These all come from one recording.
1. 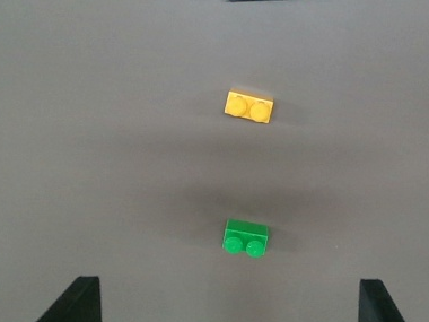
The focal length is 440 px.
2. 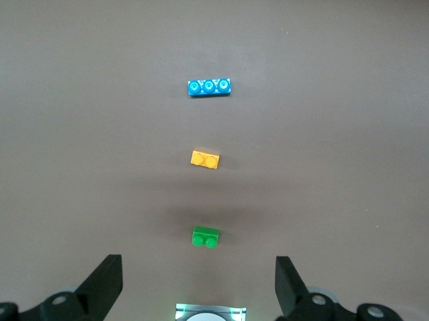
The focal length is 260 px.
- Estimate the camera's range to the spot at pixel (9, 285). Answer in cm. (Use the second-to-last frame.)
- It's 76.1 cm away.
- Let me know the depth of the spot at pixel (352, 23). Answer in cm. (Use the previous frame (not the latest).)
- Roughly 57.7 cm.
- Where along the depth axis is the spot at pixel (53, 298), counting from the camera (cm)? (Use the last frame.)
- Maybe 10.3 cm.
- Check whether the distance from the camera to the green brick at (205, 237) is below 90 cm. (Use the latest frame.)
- Yes.
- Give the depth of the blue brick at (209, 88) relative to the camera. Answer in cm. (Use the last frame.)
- Somewhere near 56.7 cm.
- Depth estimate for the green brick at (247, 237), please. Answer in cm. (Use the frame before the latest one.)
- Its depth is about 64.3 cm.
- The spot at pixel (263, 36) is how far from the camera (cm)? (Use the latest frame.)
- It's about 58.5 cm away.
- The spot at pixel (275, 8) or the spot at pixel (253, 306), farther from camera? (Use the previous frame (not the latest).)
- Probably the spot at pixel (253, 306).
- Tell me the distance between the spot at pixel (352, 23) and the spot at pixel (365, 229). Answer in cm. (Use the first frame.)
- Best guess: 31.2 cm.
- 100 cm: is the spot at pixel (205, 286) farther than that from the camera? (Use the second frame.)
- No.
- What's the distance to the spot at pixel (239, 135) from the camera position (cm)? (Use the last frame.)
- About 62.9 cm from the camera.
